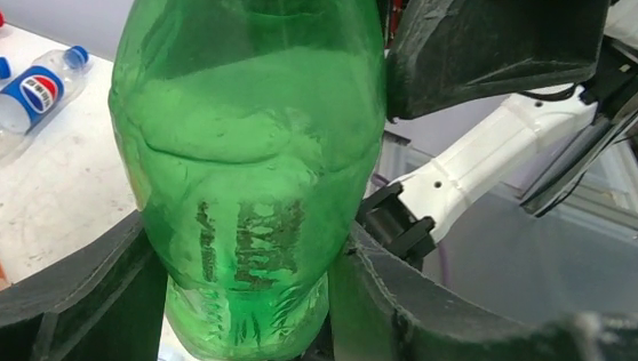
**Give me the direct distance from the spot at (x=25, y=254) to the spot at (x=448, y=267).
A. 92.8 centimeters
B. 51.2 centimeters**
B. 51.2 centimeters

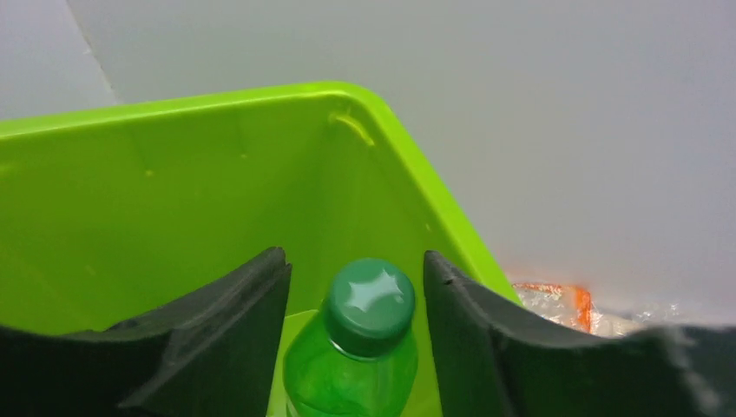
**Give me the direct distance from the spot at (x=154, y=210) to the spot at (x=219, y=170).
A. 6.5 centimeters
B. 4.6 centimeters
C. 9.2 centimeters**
A. 6.5 centimeters

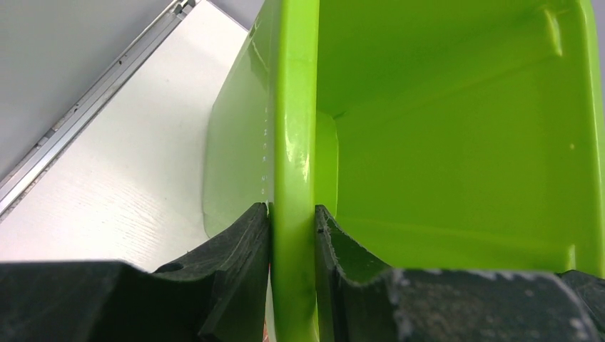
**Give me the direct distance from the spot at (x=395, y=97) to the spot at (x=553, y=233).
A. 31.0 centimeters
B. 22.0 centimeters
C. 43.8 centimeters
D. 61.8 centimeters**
B. 22.0 centimeters

